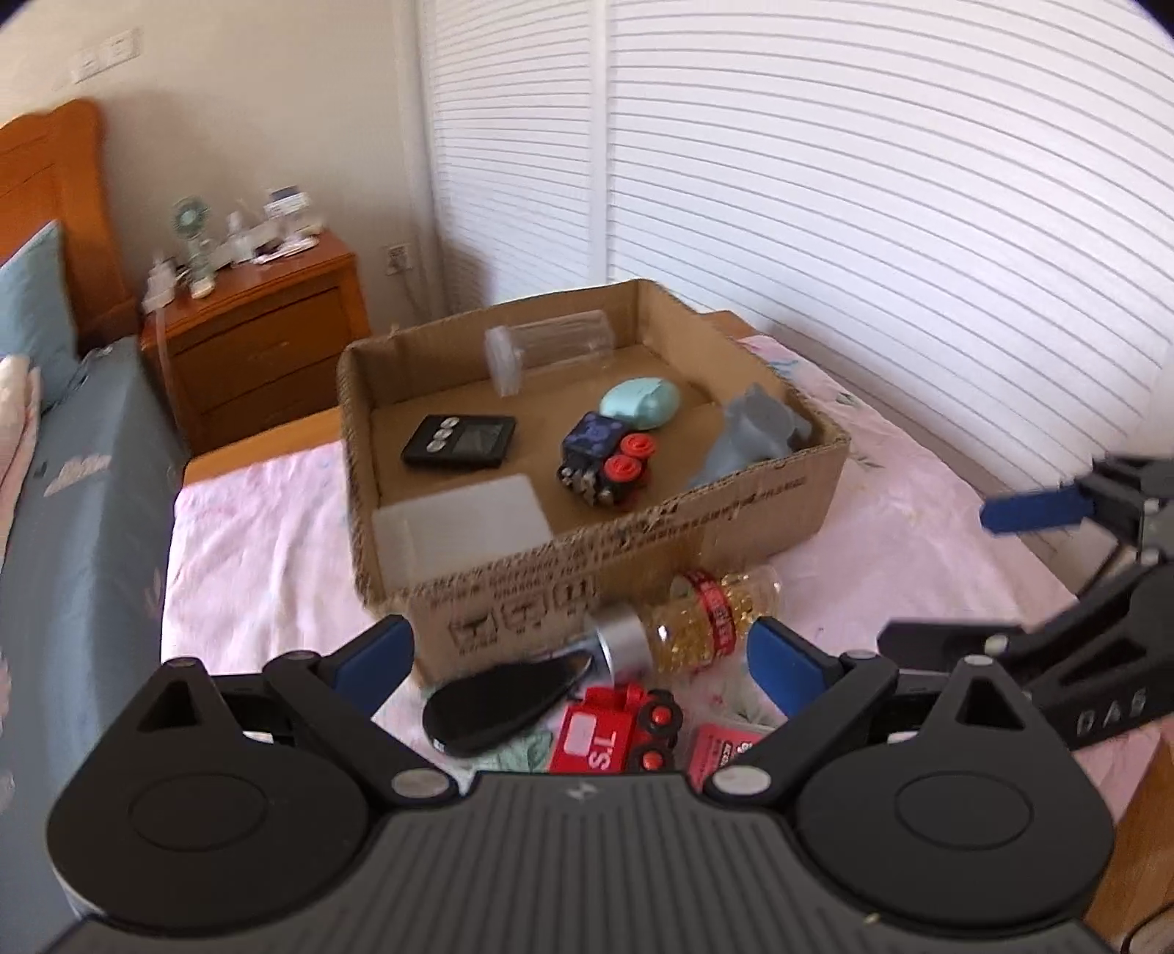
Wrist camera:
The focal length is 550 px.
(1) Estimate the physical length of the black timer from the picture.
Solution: 7.1 cm
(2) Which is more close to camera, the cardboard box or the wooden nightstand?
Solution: the cardboard box
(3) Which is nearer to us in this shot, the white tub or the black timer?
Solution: the white tub
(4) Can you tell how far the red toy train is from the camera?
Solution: 20.9 cm
